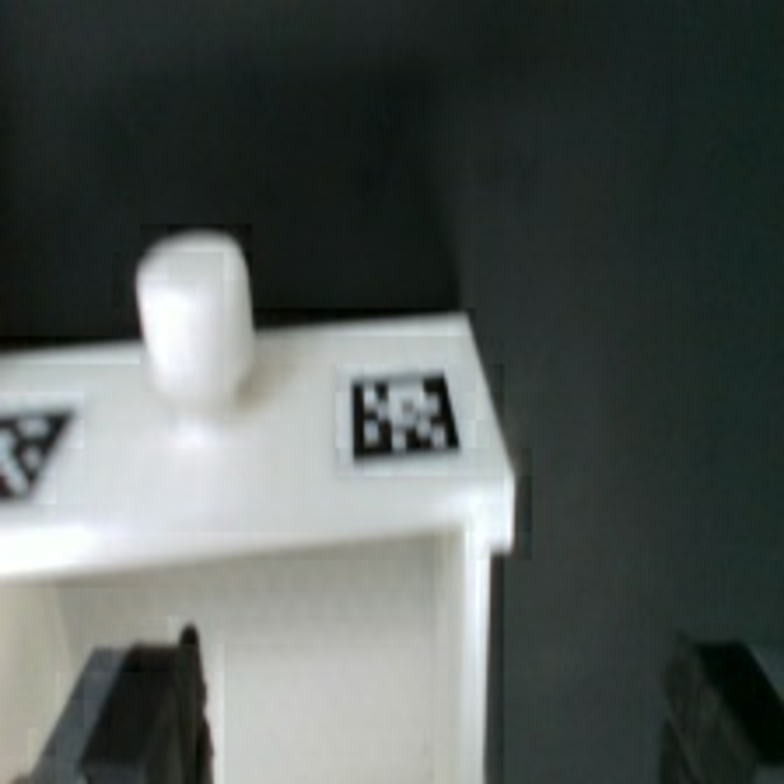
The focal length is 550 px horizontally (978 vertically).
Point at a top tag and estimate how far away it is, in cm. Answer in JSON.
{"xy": [411, 414], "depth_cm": 10.5}
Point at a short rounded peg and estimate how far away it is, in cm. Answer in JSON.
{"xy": [194, 316], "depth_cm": 9.2}
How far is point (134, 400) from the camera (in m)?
0.108
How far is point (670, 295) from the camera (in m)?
0.135
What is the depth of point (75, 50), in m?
0.111
